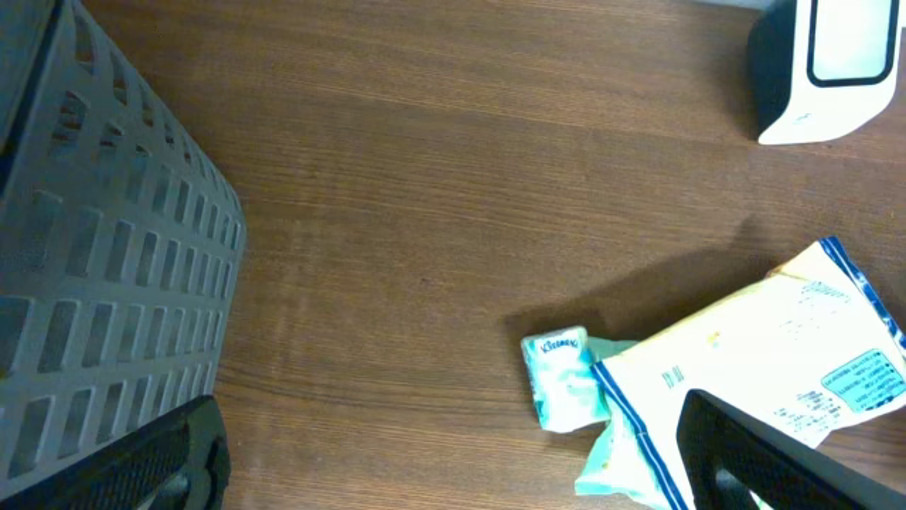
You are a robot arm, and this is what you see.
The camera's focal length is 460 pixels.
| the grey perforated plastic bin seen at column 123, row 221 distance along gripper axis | 12.1 cm. |
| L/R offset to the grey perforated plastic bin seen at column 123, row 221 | Left 15.0 cm. |
